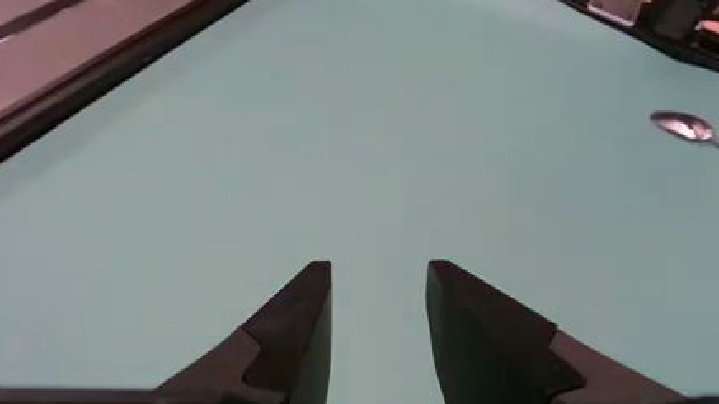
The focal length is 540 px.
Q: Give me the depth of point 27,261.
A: 29 centimetres.
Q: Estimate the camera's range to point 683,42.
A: 57 centimetres.
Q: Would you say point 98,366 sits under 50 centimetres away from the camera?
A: Yes.
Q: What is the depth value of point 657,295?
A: 36 centimetres.
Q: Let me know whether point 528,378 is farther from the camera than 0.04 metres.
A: Yes.
